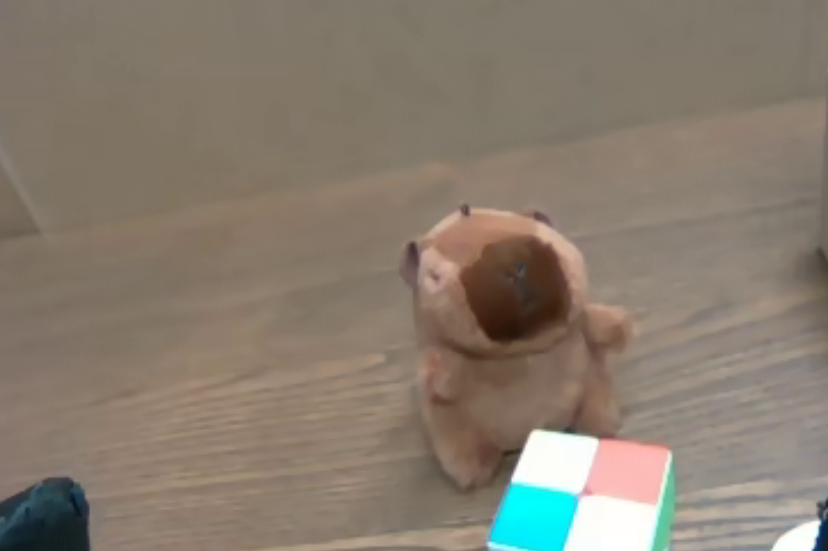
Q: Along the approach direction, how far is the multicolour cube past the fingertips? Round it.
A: 4 in
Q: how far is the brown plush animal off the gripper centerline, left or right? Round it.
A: Right by 1 in
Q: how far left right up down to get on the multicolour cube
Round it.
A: Right by 2 in, then down by 4 in
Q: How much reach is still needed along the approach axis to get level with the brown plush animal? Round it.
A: 6 in
